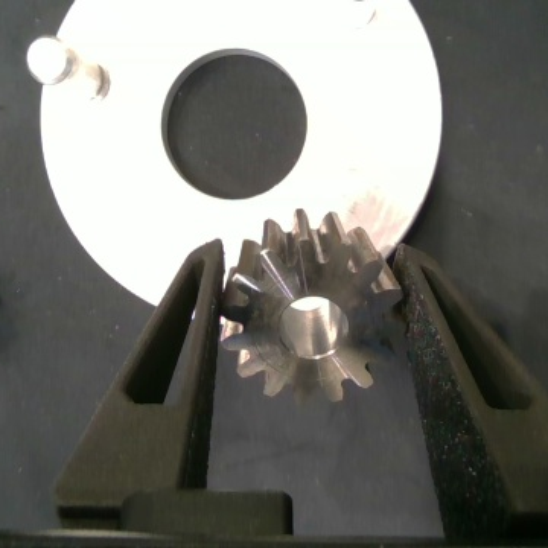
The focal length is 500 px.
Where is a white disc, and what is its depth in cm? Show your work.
Location: (347, 46)
Endpoints: (44, 152), (436, 152)
Size in the image = 436 - 44 = 392 px
True size ≈ 13.5 cm
Depth = focal length * true size / size in the image = 500 * 13.5 / 392 = 17.2 cm
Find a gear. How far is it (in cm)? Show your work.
Location: (314, 291)
Endpoints: (280, 389), (338, 219)
Size in the image = sqrt((338 - 280)^2 + (389 - 219)^2) = 180 px
True size ≈ 4.2 cm
Depth = focal length * true size / size in the image = 500 * 4.2 / 180 = 11.7 cm
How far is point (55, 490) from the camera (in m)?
0.06
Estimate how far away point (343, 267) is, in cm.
10.8
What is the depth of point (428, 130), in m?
0.16
